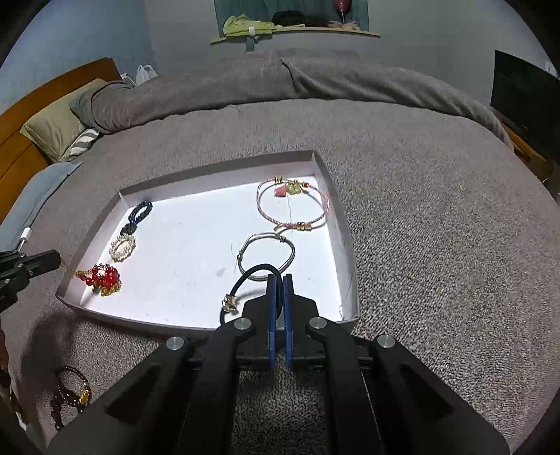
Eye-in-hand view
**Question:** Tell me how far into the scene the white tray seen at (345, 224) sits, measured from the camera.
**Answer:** Approximately 6.0 inches.

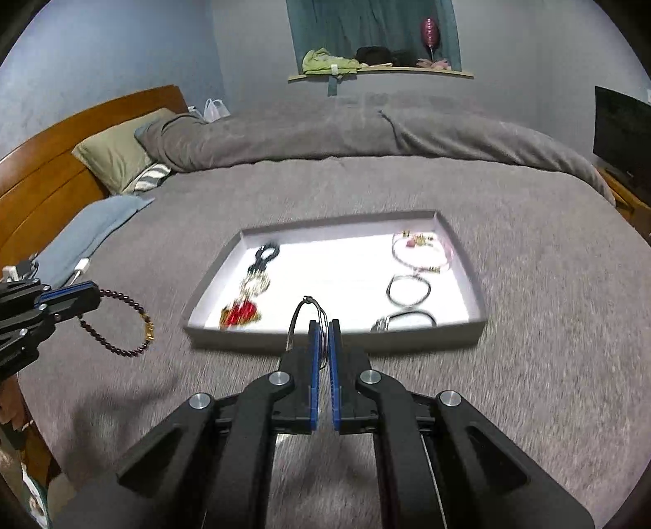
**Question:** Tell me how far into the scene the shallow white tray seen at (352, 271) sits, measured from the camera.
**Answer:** Approximately 11.8 inches.

